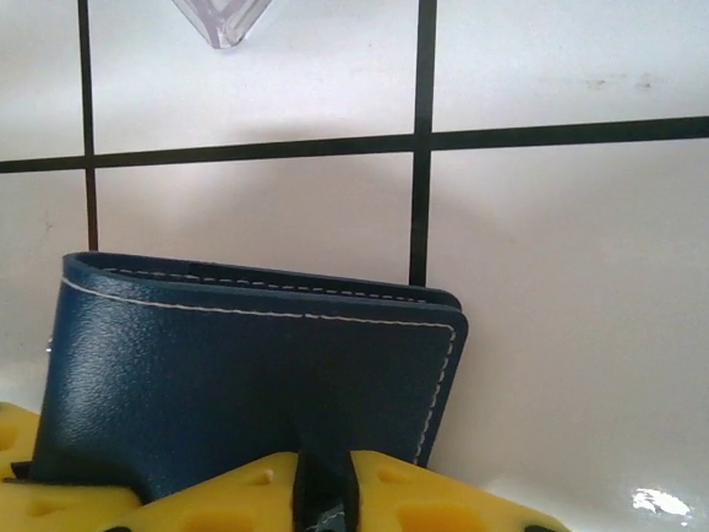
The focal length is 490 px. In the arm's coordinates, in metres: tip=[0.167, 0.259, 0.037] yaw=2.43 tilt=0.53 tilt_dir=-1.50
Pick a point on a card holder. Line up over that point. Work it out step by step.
Card holder: pixel (232, 368)
Where the gripper would land: (328, 477)
Error right in the picture ≈ -0.011 m
Error up in the picture ≈ 0.025 m
Picture right, in the arm's axes = (cos(yaw), sin(yaw)) = (cos(2.43), sin(2.43)) = (-0.757, 0.653)
Picture up, in the arm's axes = (-sin(yaw), cos(yaw)) = (-0.653, -0.757)
Move = error right * picture right + error up * picture up = -0.011 * (-0.757, 0.653) + 0.025 * (-0.653, -0.757) = (-0.008, -0.026) m
New position = tip + move = (0.167, 0.259) + (-0.008, -0.026) = (0.159, 0.233) m
Length of the move = sqrt((-0.008)^2 + (-0.026)^2) = 0.027 m
Lined up already (within 0.02 m)? 0.027 >= 0.02, so no
